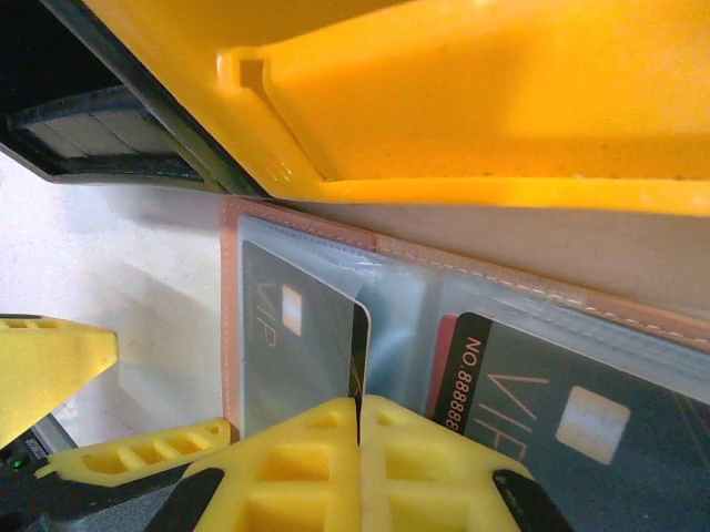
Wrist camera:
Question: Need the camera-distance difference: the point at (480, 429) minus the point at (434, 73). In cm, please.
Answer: 4.3

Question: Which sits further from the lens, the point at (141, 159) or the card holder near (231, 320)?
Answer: card holder near (231, 320)

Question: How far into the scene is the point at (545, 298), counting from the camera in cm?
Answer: 8.1

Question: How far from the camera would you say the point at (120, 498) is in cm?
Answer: 10.4

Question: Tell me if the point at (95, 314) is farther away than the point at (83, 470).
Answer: Yes.

